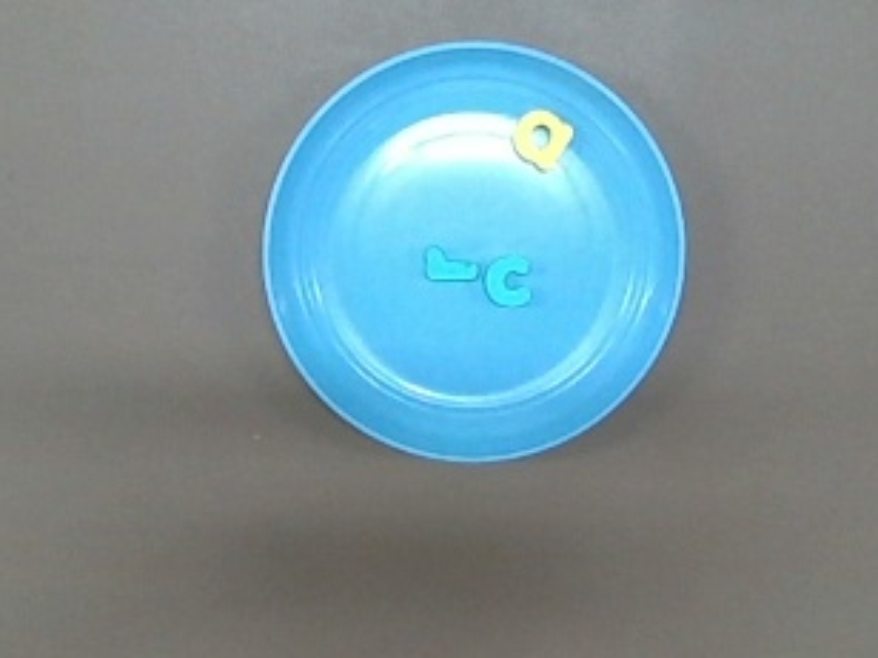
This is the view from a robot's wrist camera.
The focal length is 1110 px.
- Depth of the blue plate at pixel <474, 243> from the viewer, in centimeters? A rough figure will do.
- 53 cm, roughly.
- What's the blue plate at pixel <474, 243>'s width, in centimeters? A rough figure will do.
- Approximately 20 cm.
